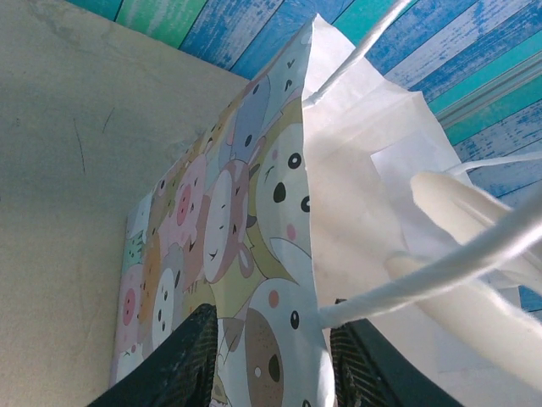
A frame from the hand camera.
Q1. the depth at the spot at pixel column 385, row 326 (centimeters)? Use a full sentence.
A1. The spot at pixel column 385, row 326 has a depth from the camera of 21.3 centimeters.

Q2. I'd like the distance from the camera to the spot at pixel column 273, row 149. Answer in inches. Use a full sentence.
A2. The estimated depth of the spot at pixel column 273, row 149 from the camera is 5.0 inches.

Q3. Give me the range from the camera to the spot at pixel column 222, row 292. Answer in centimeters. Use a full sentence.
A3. The spot at pixel column 222, row 292 is at a depth of 13.6 centimeters.

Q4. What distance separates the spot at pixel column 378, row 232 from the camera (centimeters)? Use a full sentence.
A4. Looking through the camera, the spot at pixel column 378, row 232 is about 23.9 centimeters away.

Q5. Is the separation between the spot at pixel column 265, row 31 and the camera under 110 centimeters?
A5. yep

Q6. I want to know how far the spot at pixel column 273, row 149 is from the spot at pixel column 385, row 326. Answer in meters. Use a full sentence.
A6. A straight line from the spot at pixel column 273, row 149 to the spot at pixel column 385, row 326 would be 0.150 meters long.

